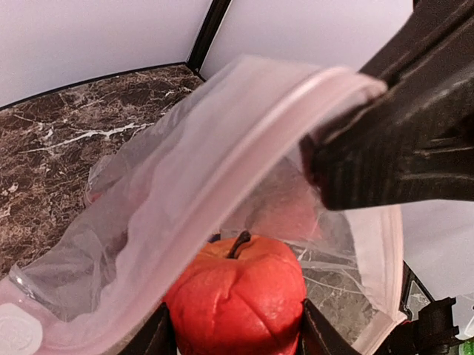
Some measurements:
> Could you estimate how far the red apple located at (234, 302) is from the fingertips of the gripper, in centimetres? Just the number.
2.7
